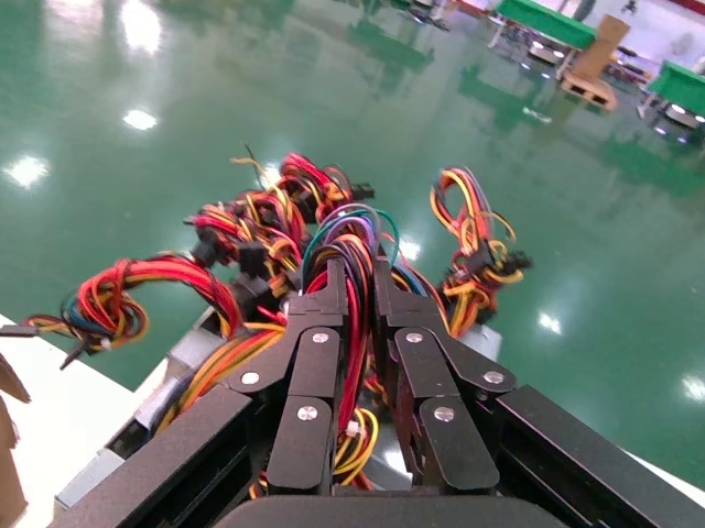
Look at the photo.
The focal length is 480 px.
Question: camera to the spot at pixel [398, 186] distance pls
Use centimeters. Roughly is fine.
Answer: 239 cm

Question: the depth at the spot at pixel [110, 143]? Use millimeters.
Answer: 1967 mm

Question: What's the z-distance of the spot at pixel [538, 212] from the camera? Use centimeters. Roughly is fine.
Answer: 260 cm

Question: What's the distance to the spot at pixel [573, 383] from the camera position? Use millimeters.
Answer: 1791 mm

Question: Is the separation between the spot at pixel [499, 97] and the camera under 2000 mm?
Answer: no

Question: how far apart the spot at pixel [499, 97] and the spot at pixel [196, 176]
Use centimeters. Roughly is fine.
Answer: 259 cm

